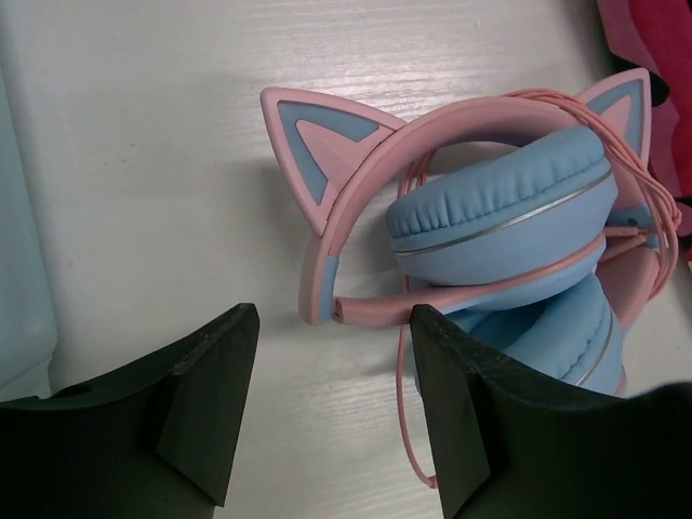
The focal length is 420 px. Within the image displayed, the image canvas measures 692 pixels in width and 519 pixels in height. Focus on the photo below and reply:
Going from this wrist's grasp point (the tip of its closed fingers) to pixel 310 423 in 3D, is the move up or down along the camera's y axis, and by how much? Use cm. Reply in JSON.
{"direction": "down", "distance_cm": 6.0}

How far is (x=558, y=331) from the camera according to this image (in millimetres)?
153

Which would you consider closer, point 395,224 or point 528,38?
point 395,224

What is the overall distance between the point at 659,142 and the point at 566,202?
124 mm

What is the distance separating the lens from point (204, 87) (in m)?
0.184

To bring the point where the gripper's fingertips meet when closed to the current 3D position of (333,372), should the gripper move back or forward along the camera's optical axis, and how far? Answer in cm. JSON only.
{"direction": "forward", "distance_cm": 5.5}

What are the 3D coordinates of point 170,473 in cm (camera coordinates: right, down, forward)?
(-3.4, 3.9, 7.9)

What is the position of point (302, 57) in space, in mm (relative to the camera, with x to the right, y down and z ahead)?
(-21, -95, 191)

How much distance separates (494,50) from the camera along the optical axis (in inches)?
8.21

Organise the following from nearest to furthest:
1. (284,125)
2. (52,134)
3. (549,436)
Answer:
(549,436)
(284,125)
(52,134)

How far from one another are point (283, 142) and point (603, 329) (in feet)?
0.446

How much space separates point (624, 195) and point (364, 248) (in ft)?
0.383

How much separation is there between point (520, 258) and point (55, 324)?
0.188 meters

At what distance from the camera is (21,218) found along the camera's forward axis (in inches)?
6.04

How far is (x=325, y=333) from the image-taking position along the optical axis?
20.2 centimetres

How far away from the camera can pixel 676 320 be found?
240 mm

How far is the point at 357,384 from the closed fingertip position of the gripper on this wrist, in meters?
0.072

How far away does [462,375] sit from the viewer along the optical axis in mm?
84

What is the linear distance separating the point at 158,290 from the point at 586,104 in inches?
7.78

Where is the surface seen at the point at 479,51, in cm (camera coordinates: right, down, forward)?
(6.4, -10.6, 20.7)

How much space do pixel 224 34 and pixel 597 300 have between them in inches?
7.47

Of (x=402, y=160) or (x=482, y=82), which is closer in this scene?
(x=402, y=160)

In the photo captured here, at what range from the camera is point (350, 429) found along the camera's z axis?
0.208 meters

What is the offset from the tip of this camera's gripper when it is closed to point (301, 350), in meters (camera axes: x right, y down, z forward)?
(-0.017, 0.024, 0.051)

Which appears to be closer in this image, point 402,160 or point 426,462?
point 402,160

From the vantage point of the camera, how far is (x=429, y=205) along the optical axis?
0.141m

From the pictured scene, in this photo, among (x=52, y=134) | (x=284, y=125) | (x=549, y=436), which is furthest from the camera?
(x=52, y=134)
